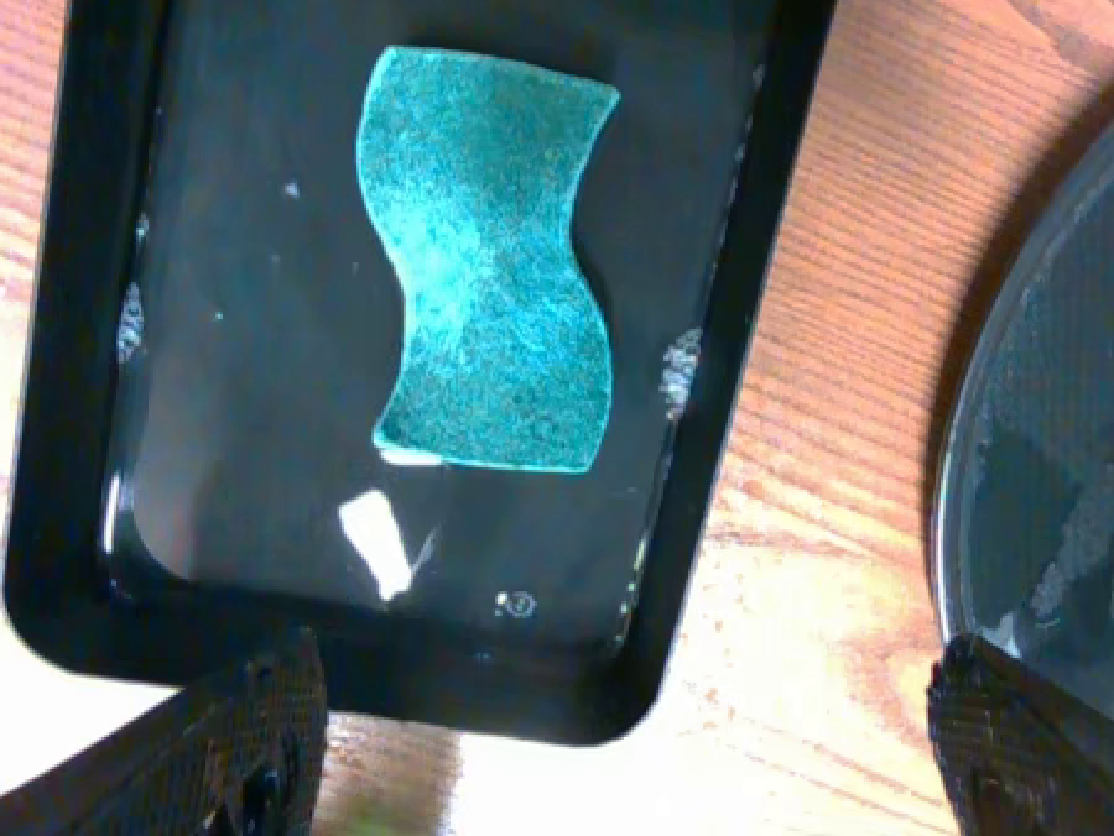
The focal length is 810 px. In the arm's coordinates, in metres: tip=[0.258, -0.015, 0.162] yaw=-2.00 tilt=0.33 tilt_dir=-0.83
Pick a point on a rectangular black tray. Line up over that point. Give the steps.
Rectangular black tray: at (196, 453)
Going straight down, the gripper lands at: (561, 430)
Gap right in the picture ≈ -0.114 m
Gap up in the picture ≈ -0.011 m
Picture right, in the arm's axes = (cos(yaw), sin(yaw)) = (cos(-2.00), sin(-2.00)) = (-0.416, -0.909)
Picture up, in the arm's axes = (-sin(yaw), cos(yaw)) = (0.909, -0.416)
Move = gap right * picture right + gap up * picture up = -0.114 * (-0.416, -0.909) + (-0.011) * (0.909, -0.416) = (0.037, 0.108) m
Target = tip + move = (0.258, -0.015) + (0.037, 0.108) = (0.295, 0.093) m
Distance to move = sqrt(0.037^2 + 0.108^2) = 0.114 m
Already lined up (within 0.02 m)? 0.114 >= 0.02, so no
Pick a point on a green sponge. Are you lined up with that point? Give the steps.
Green sponge: at (479, 122)
Going straight down, the gripper lands at: (561, 430)
Gap right in the picture ≈ -0.023 m
Gap up in the picture ≈ 0.086 m
Picture right, in the arm's axes = (cos(yaw), sin(yaw)) = (cos(-2.00), sin(-2.00)) = (-0.416, -0.909)
Picture up, in the arm's axes = (-sin(yaw), cos(yaw)) = (0.909, -0.416)
Move = gap right * picture right + gap up * picture up = -0.023 * (-0.416, -0.909) + 0.086 * (0.909, -0.416) = (0.088, -0.015) m
Target = tip + move = (0.258, -0.015) + (0.088, -0.015) = (0.346, -0.030) m
Distance to move = sqrt(0.088^2 + (-0.015)^2) = 0.089 m
Lined up (within 0.02 m)? 0.089 >= 0.02, so no
